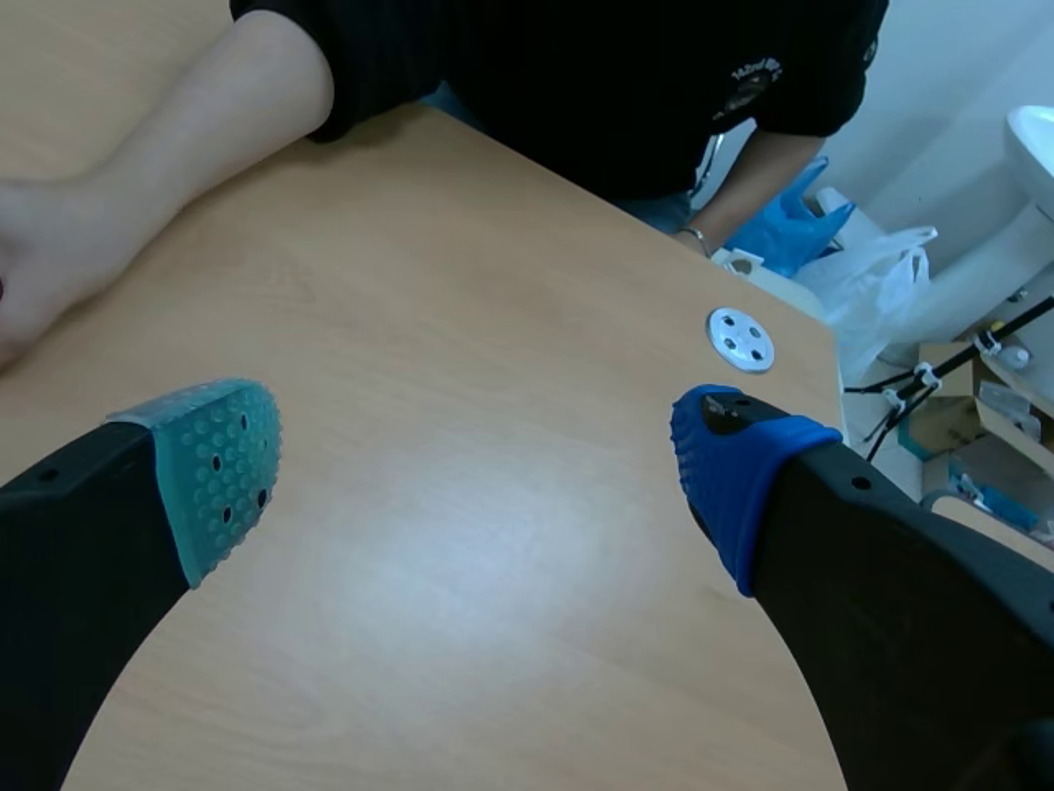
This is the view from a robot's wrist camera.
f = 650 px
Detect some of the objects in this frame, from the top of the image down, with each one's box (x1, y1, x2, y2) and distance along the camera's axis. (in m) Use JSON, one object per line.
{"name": "blue plastic bag", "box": [725, 157, 855, 277], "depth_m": 1.726}
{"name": "white plastic bag", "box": [794, 226, 937, 382], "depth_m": 1.681}
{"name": "silver metal disc", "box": [707, 308, 776, 374], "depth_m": 0.610}
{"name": "cardboard box", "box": [899, 343, 1054, 478], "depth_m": 1.790}

